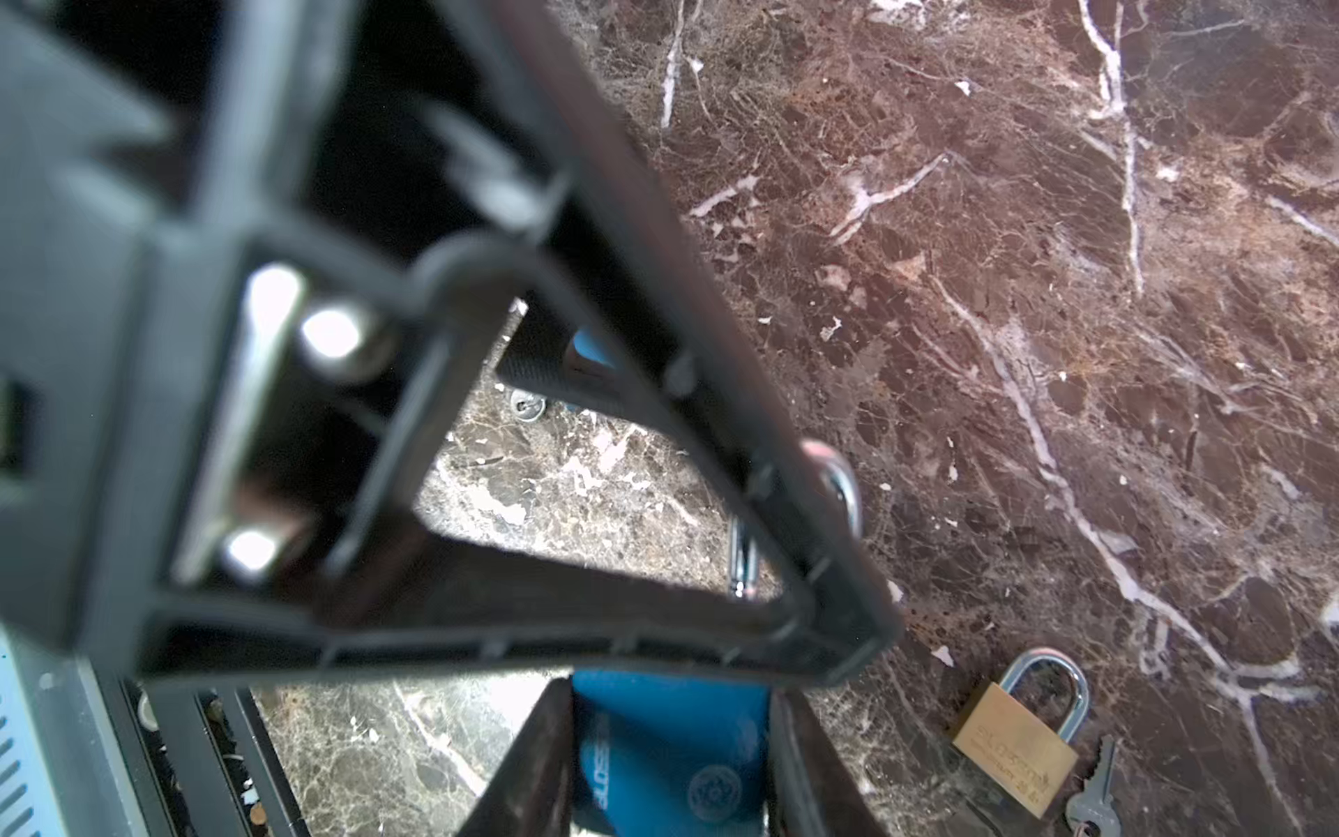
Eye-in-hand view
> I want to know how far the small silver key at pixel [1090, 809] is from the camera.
0.173 meters
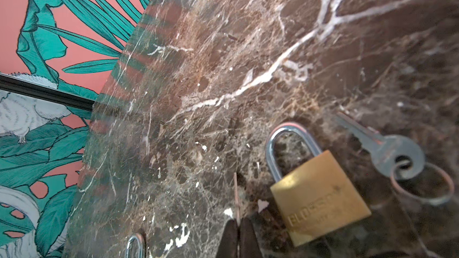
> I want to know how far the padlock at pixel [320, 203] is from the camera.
0.077 meters
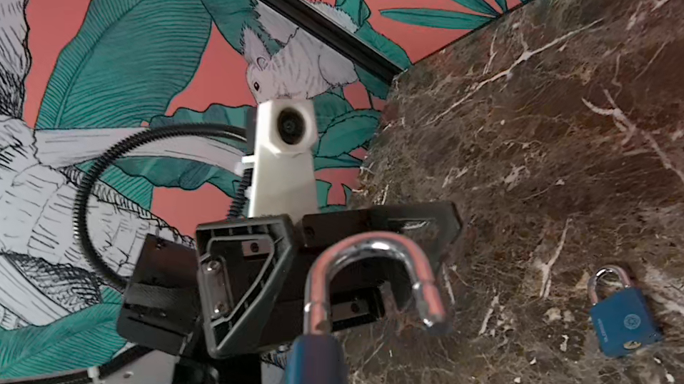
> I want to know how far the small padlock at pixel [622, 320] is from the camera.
0.335 meters
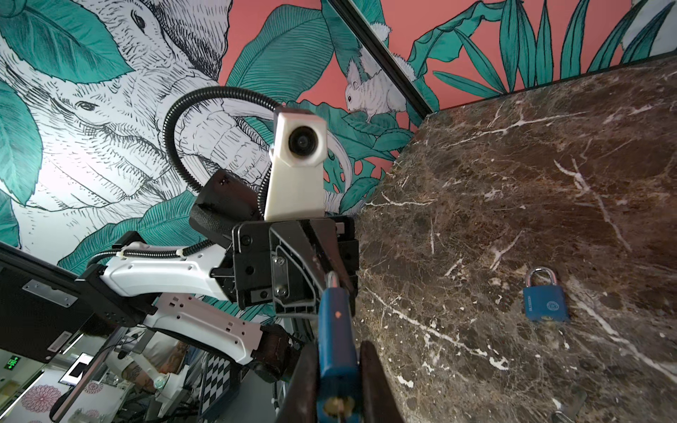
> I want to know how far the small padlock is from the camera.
0.277 meters
